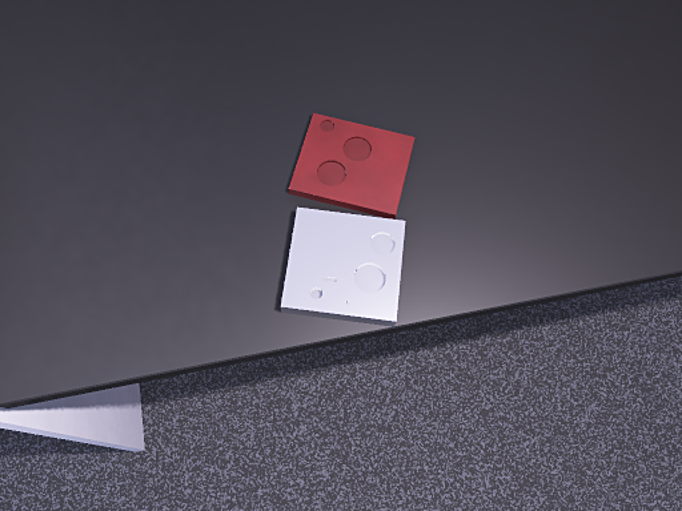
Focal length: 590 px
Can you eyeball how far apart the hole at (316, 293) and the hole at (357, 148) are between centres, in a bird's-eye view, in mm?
226 millimetres
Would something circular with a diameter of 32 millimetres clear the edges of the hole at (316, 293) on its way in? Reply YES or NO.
NO
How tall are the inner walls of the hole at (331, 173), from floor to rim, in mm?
5 millimetres
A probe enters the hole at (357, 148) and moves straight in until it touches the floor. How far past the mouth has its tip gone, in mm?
4 millimetres
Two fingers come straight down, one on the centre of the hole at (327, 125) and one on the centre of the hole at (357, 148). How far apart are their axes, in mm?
57 millimetres
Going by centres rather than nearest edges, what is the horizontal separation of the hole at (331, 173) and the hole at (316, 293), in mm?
180 millimetres
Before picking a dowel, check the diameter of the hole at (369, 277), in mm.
41 millimetres
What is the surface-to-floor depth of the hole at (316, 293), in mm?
11 millimetres
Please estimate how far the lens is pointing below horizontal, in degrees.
69°
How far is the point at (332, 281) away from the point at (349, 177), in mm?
157 millimetres
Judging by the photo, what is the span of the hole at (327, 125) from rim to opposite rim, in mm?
20 millimetres
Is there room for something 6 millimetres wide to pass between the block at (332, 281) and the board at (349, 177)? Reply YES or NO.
YES
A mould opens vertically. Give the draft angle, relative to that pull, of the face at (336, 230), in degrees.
90°
